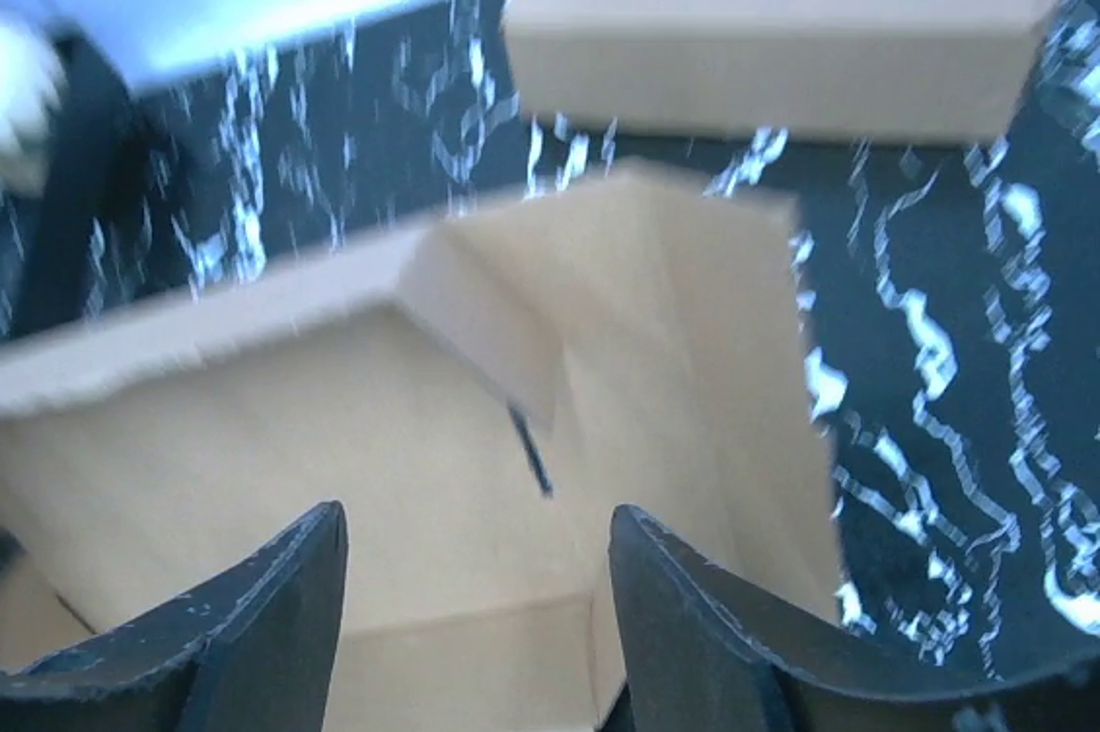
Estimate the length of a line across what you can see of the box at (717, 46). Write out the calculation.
Real size ≈ 25.2 cm
Edges: (509, 46), (1038, 46)
Size in the image = 1038 - 509 = 529 px
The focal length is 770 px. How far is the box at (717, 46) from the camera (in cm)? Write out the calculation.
Depth = focal length · real size / size in the image = 770 · 25.2 / 529 = 36.7 cm
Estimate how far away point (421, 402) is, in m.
0.280
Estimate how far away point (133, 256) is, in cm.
53.2
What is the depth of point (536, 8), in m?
0.417
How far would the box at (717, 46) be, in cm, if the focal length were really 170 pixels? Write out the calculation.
Depth = focal length · real size / size in the image = 170 · 25.2 / 529 = 8.1 cm
